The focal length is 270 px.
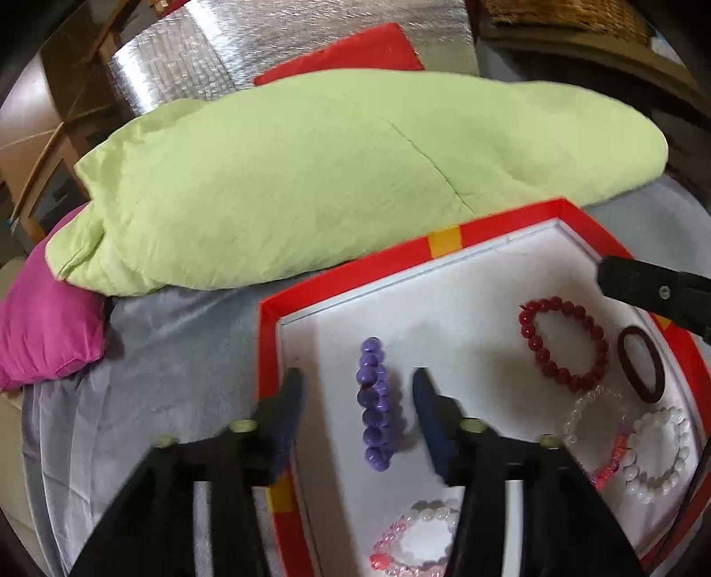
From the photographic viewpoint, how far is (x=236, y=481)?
0.172 ft

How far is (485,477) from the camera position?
52mm

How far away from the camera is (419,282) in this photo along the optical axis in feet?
0.62

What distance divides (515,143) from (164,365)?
0.40 metres

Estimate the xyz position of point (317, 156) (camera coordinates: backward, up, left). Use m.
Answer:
(-0.168, 0.103, 0.026)

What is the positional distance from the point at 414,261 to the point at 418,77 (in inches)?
6.62

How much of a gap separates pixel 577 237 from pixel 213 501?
27.3 centimetres

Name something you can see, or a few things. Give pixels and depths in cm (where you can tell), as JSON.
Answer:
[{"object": "dark red hair tie", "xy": [640, 362]}, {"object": "dark red bead bracelet", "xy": [562, 344]}, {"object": "long light green pillow", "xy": [337, 177], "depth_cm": 17.7}, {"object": "magenta cushion", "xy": [45, 320]}, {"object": "purple bead bracelet", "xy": [377, 401]}, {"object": "red-rimmed box", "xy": [489, 226], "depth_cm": 18.1}]

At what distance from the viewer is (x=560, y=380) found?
11.7 cm

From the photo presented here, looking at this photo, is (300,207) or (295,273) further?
(295,273)

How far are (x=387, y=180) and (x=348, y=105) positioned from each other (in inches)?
2.59

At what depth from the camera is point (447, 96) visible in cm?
16.4

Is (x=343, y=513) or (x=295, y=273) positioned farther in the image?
(x=295, y=273)

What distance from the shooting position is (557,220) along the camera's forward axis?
7.14 inches

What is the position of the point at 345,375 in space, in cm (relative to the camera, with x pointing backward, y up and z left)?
(-16.5, -4.4, 0.6)

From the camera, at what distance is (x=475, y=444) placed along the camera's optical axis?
0.07 meters

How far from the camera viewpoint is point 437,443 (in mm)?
75

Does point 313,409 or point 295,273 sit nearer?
point 313,409
